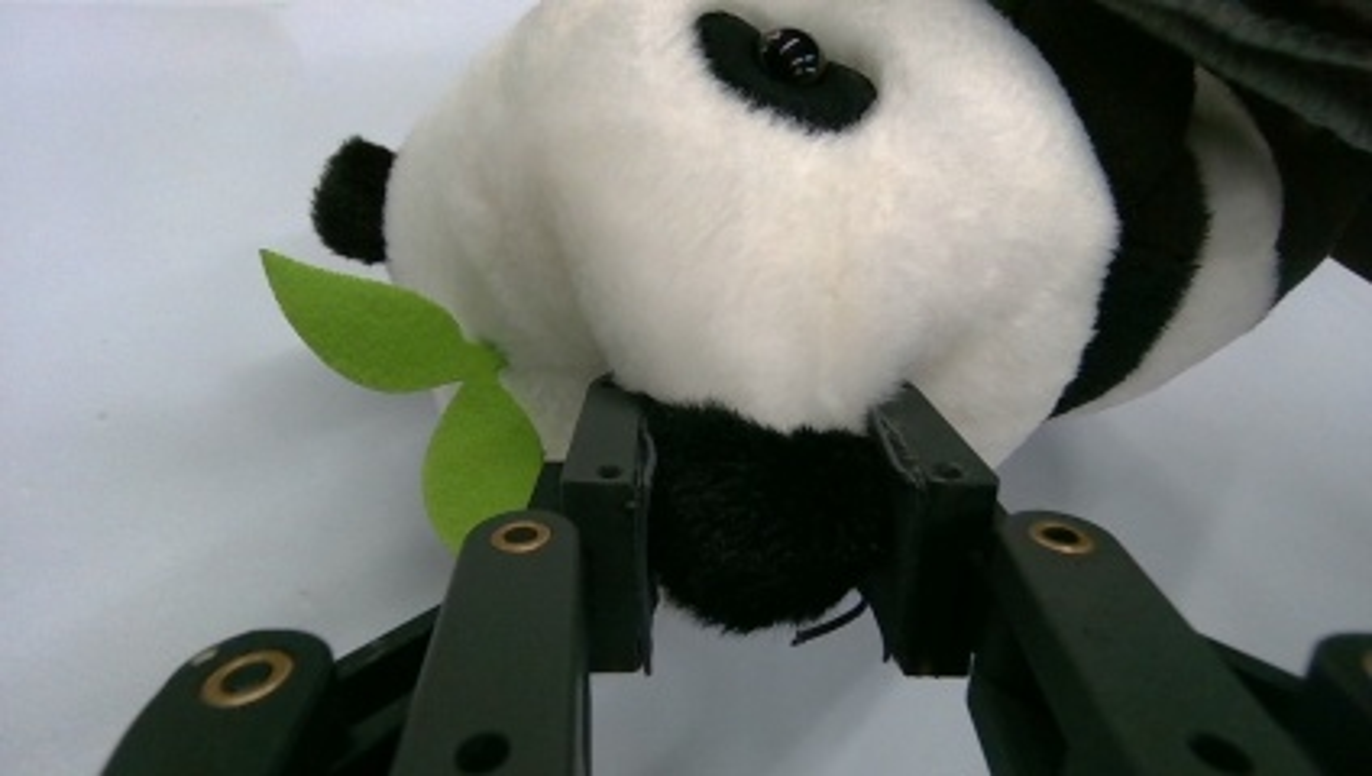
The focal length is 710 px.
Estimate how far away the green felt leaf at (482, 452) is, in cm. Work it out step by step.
Real span ≈ 2.0 cm
Endpoints: (425, 489), (529, 423)
Apparent span = √((529 - 425)² + (489 - 423)²) = 123 px
Distance = focal length · real span / apparent span = 710 · 2.0 / 123 = 11.5 cm
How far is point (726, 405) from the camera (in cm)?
8.8
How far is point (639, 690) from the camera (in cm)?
14.6
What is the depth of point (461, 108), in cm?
10.3
